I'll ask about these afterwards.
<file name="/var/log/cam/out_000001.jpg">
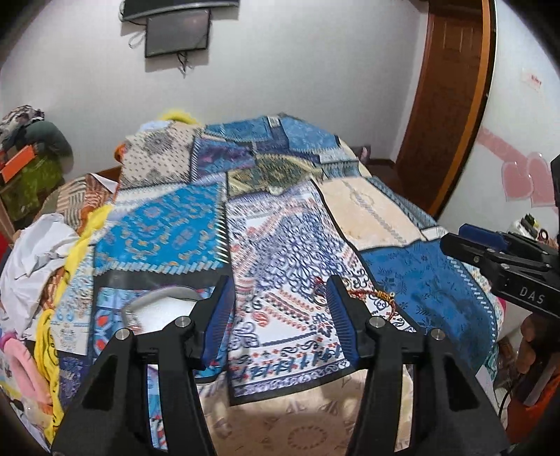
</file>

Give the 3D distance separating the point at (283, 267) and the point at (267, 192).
201 mm
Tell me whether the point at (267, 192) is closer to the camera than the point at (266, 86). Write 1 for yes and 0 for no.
1
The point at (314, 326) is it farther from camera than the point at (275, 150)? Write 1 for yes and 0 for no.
0
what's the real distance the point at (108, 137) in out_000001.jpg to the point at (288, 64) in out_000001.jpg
1352 mm
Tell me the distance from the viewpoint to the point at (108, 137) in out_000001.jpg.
1036 mm
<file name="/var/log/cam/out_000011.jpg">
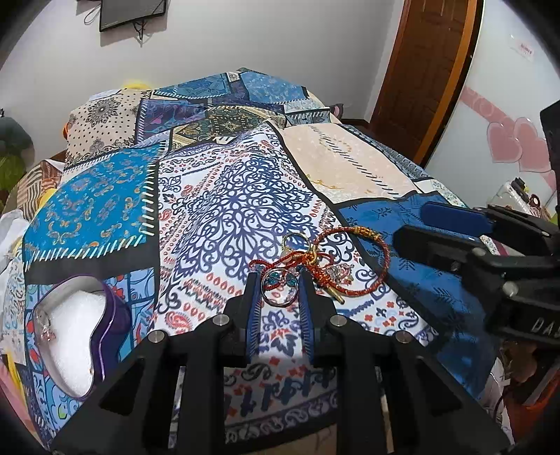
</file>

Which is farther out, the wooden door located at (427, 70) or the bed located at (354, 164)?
the wooden door
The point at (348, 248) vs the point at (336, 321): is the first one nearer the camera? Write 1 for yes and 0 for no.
0
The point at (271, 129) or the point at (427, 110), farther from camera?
the point at (427, 110)
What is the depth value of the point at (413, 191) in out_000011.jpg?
226 mm
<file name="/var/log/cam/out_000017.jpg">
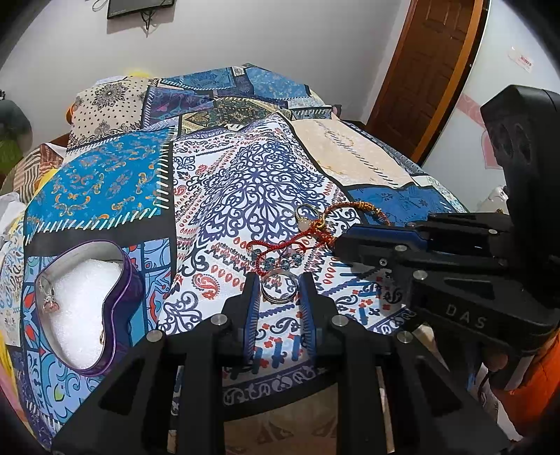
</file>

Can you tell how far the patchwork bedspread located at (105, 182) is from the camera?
192 mm
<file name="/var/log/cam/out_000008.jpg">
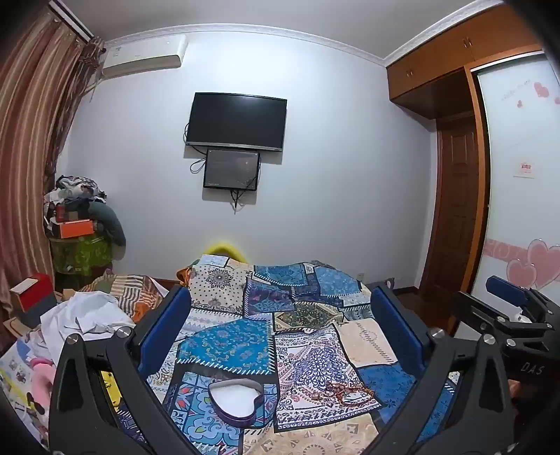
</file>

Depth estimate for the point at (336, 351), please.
415 mm
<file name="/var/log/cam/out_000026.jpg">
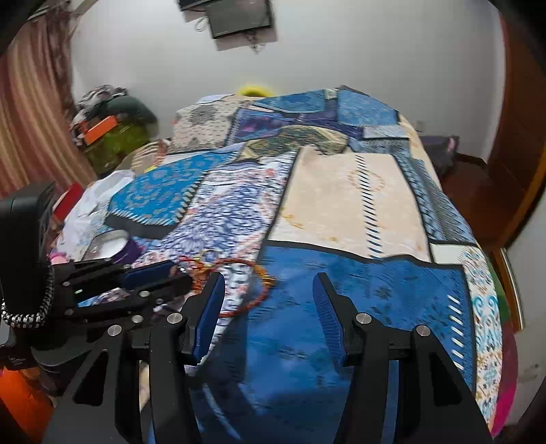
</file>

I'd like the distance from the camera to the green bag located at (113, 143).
1194 mm
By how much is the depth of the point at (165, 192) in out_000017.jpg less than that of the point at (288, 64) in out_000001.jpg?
984 mm
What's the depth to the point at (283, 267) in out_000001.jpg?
232 mm
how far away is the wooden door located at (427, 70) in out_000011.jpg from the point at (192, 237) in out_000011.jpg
2025 mm
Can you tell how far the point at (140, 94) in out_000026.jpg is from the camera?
1292 mm
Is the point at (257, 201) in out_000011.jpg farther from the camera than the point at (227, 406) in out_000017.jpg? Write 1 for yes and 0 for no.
1
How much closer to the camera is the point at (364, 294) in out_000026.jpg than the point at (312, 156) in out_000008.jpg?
1529 mm
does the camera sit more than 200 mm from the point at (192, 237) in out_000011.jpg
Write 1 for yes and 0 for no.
0
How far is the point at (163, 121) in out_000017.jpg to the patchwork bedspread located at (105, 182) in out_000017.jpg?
228 mm
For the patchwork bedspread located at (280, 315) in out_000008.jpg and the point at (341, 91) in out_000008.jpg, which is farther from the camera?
the point at (341, 91) in out_000008.jpg
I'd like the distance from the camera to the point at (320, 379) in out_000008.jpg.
325 mm
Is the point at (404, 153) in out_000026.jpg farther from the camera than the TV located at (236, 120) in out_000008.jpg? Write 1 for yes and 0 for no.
0
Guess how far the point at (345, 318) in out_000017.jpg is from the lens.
78 mm
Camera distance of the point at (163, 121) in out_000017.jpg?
353 mm
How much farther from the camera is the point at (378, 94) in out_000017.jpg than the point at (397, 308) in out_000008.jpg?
1621 mm
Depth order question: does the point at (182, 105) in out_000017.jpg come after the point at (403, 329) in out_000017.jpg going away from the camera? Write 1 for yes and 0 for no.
1
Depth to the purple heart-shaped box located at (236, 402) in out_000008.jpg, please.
272 mm
